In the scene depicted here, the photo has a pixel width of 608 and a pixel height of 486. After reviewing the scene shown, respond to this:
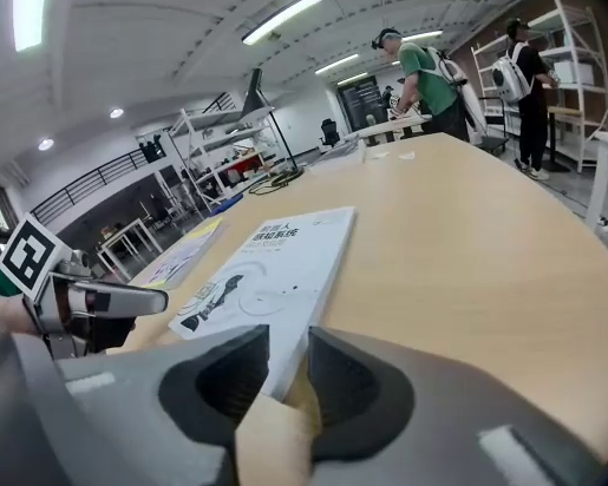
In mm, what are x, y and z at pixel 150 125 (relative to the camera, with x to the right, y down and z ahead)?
(-6655, -5235, 5320)

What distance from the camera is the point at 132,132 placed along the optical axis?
15.454 ft

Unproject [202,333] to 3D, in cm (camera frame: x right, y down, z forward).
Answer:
(-10.2, 9.4, 15.5)

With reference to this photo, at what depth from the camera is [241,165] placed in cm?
432.5

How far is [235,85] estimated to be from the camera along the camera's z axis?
9.667ft

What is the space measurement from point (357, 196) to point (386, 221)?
11.4cm

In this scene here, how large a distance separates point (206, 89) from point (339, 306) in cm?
412.3

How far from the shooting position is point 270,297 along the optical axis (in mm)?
171

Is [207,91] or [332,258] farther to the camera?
[207,91]

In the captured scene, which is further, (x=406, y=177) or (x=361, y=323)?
(x=406, y=177)

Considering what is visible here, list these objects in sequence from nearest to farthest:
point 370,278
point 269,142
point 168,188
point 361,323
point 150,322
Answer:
point 361,323
point 370,278
point 150,322
point 269,142
point 168,188

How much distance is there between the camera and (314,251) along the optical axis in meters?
0.212

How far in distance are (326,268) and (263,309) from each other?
0.074 m

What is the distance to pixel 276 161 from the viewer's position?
3.386 meters

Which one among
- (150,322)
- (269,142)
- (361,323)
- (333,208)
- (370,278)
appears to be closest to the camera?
(361,323)

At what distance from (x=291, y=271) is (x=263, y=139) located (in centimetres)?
363.9

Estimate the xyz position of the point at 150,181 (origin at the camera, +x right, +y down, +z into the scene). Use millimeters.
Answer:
(-6619, -2709, 5904)

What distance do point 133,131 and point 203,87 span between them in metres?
5.993

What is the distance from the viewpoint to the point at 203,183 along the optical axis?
4.459 metres

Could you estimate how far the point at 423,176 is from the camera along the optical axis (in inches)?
11.85

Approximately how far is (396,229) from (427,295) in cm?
10.2

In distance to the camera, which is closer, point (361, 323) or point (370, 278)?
point (361, 323)

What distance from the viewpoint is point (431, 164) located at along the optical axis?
336mm
